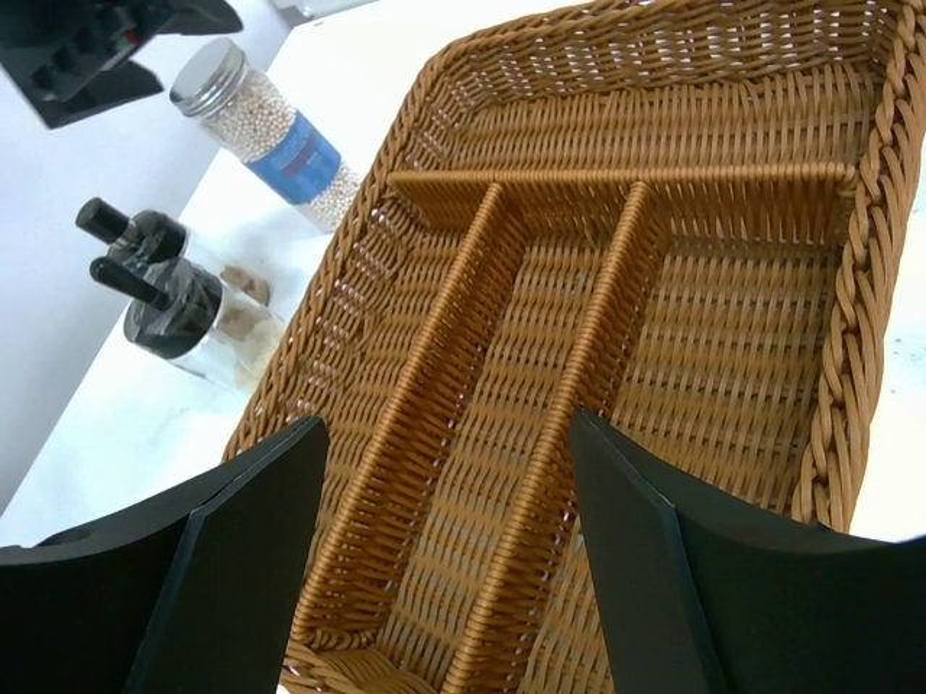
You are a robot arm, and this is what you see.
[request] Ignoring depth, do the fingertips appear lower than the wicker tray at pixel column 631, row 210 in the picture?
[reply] Yes.
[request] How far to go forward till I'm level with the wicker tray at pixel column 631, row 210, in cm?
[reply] Around 13.7 cm.
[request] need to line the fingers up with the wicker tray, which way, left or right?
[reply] Right.
